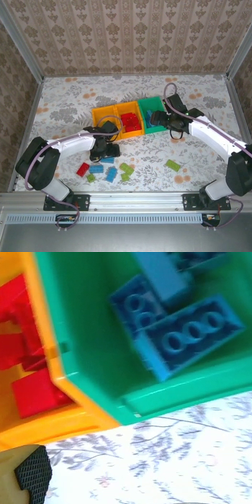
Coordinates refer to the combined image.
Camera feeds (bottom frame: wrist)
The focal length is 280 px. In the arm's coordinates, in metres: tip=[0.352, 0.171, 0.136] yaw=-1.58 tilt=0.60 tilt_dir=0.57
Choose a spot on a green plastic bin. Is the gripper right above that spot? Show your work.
Green plastic bin: pixel (150, 399)
Going straight down, the gripper lands at: (226, 405)
Offset right in the image ≈ -0.042 m
Offset up in the image ≈ 0.009 m
Image right, in the arm's axes = (cos(yaw), sin(yaw)) = (cos(-1.58), sin(-1.58)) = (-0.009, -1.000)
Image up, in the arm's axes = (-sin(yaw), cos(yaw)) = (1.000, -0.009)
Move = offset right * image right + offset up * image up = -0.042 * (-0.009, -1.000) + 0.009 * (1.000, -0.009) = (0.009, 0.042) m
Target = tip + move = (0.352, 0.171) + (0.009, 0.042) = (0.361, 0.213) m
Distance to move = sqrt(0.009^2 + 0.042^2) = 0.043 m
Lined up (within 0.02 m)? 0.043 >= 0.02, so no
